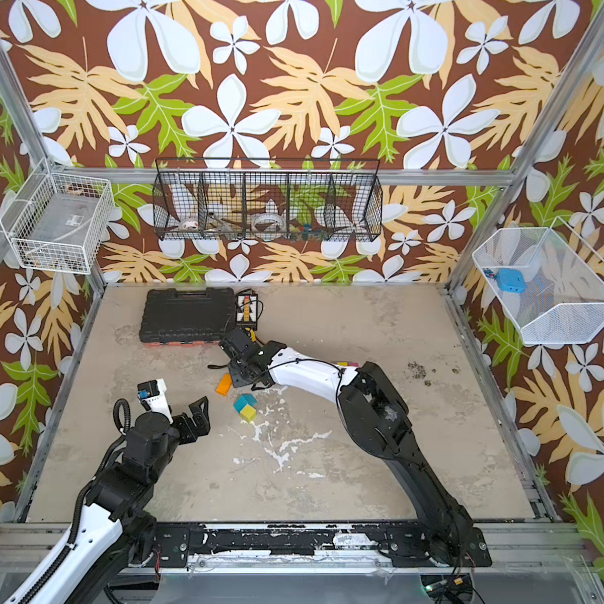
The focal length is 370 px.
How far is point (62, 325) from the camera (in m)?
1.047
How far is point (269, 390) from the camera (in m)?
0.986
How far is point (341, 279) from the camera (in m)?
1.256
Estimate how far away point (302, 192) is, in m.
0.968
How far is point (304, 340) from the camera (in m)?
1.083
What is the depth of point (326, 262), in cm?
120.0
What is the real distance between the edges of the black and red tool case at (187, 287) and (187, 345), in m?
0.214
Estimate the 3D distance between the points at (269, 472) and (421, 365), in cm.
52.5
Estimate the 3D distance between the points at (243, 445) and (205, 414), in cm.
18.2
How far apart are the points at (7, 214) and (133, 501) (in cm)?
65.2
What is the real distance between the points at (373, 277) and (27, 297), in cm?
101.2
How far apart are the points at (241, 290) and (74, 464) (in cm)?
67.1
